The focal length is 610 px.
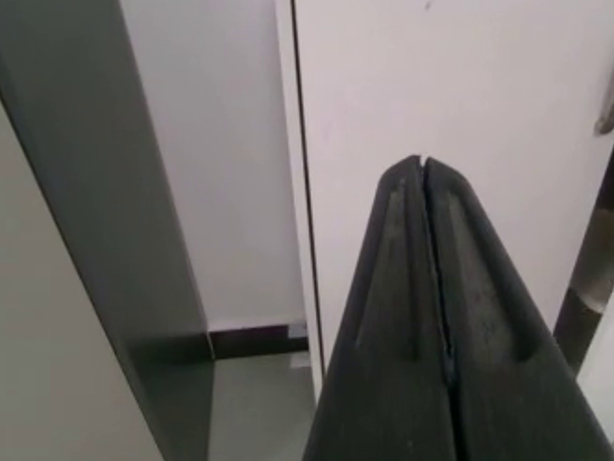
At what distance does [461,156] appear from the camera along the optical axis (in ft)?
1.44

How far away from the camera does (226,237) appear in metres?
0.86

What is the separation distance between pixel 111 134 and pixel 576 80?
40.5cm

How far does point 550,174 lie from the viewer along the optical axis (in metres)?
0.46

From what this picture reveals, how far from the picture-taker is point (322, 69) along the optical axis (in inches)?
14.96

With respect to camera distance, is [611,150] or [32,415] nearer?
[611,150]

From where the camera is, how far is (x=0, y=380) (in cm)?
60.7

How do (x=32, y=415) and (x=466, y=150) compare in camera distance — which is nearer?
(x=466, y=150)

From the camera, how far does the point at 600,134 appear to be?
1.402 ft

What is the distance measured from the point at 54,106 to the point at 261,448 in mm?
651

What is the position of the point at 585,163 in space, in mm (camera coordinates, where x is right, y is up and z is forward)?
(217, 52, 453)

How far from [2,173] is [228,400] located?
64.1cm

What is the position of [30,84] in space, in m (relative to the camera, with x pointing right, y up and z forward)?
(-0.176, 0.095, 0.411)

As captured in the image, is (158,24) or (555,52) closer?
(555,52)

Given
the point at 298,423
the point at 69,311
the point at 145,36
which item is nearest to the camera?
the point at 69,311

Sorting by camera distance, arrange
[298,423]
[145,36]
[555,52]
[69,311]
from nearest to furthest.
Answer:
[555,52]
[69,311]
[145,36]
[298,423]

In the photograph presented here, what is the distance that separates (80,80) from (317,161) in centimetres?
21.3

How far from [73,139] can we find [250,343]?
0.60 metres

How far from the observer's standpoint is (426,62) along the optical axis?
1.252ft

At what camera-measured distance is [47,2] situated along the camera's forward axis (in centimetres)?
44.6

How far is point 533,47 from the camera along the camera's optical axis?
379 millimetres

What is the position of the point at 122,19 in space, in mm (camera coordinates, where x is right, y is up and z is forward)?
(-186, 216, 639)

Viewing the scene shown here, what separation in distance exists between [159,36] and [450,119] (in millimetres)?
371
